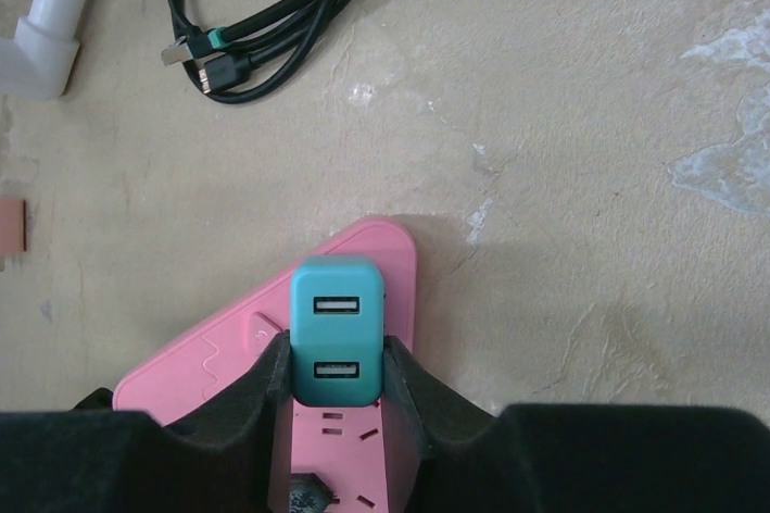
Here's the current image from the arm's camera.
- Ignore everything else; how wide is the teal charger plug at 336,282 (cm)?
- 2.5 centimetres
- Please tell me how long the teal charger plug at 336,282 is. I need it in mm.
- 41 millimetres
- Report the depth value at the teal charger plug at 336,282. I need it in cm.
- 12.7 centimetres
